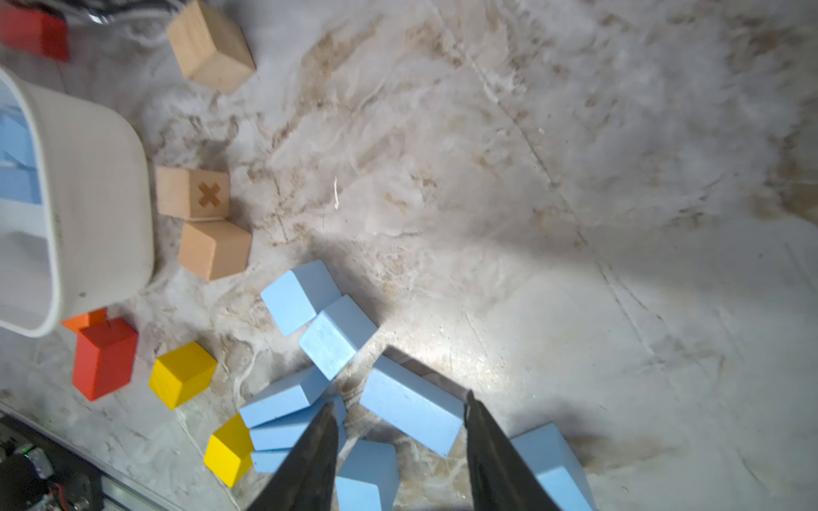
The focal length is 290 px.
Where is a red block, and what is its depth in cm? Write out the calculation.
Location: (106, 343)
Edge pixels: (100, 396), (109, 321)
Span in pixels = sqrt((109 - 100)**2 + (396 - 321)**2) = 76 px
Actual span ~ 6.5 cm
Depth = focal length * actual span / span in pixels = 290 * 6.5 / 76 = 24.8 cm
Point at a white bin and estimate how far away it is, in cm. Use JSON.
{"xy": [75, 243], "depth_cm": 18.2}
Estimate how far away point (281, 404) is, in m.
0.19
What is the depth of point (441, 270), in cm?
16.9
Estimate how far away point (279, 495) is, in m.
0.06
